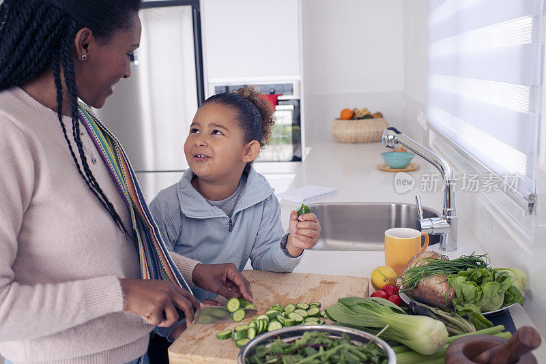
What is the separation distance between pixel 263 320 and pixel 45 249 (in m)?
0.37

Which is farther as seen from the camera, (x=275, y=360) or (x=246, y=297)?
(x=246, y=297)

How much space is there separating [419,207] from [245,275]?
21.6 inches

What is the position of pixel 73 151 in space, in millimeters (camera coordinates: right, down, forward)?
(-328, -50, 858)

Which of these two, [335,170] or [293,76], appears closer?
[335,170]

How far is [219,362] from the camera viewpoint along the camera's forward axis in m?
0.83

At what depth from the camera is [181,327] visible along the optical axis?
1.09 metres

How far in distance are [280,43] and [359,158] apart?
877mm

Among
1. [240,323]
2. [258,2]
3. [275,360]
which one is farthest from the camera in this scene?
[258,2]

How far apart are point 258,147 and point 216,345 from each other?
631 millimetres

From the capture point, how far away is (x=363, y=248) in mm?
1959

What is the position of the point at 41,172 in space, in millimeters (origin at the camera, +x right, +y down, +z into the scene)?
(-351, -15, 794)

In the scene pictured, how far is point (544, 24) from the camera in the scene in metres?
0.98

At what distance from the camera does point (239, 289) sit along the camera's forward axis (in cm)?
105

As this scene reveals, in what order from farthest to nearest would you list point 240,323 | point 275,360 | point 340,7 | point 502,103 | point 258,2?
point 340,7 > point 258,2 > point 502,103 > point 240,323 > point 275,360

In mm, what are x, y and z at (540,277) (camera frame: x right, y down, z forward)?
(474, 169, 925)

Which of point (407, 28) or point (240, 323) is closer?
point (240, 323)

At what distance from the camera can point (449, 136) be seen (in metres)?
2.10

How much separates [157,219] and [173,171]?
2.76 meters

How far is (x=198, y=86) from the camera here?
3.73 meters

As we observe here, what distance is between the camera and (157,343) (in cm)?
126

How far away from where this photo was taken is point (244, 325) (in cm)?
89

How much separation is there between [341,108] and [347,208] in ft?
6.83
